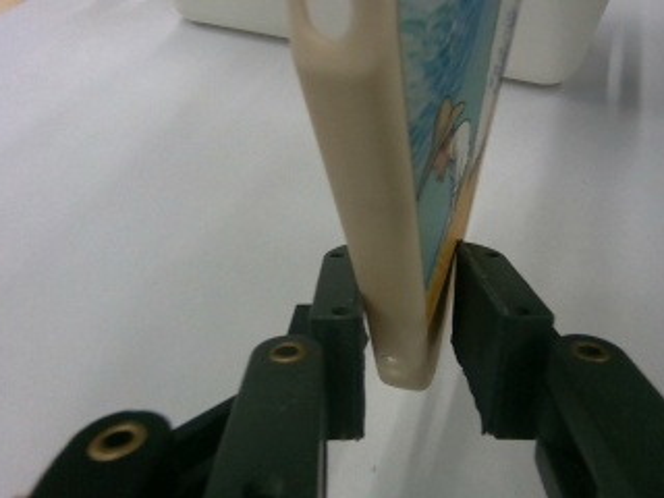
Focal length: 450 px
- measured depth of the phone case located at [391, 208]: 60 mm.
- point [212, 34] compared to point [231, 100], nearer: Point [231, 100].
- point [443, 376] vs point [347, 198] farther: Point [443, 376].
- closest between point [32, 63] and point [32, 148]: Point [32, 148].
- camera depth of point [25, 40]: 319 mm.
- point [32, 63] → point [231, 100] length: 140 mm.
